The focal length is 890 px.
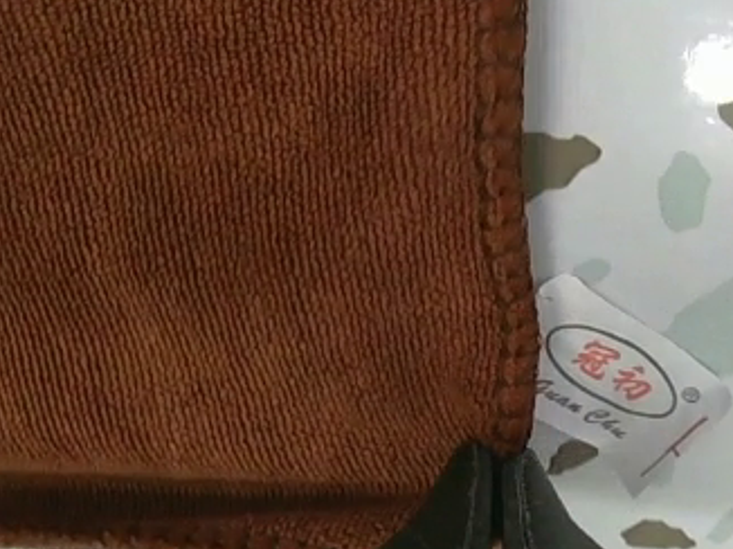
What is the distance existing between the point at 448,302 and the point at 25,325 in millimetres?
66

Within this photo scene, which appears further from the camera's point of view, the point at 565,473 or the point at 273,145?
the point at 565,473

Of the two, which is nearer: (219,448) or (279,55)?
(279,55)

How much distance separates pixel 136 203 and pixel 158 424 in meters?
0.039

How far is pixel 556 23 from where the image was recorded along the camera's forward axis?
0.111m

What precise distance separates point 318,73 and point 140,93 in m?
0.024

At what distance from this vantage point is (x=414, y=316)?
0.133m

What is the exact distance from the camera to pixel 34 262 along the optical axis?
140 millimetres

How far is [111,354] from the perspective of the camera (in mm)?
146

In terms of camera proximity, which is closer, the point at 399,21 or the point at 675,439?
the point at 399,21

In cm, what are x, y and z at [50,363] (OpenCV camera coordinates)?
(-4.9, 1.4, 14.8)

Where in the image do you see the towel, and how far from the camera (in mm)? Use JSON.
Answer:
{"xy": [129, 147], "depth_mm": 129}

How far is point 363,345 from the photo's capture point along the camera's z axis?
0.452ft

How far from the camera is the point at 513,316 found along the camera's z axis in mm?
130

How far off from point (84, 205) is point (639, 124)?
0.258ft

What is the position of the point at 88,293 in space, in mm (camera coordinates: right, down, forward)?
(-41, 3, 141)

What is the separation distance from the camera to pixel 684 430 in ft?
0.457

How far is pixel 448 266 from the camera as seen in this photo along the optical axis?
12.9cm
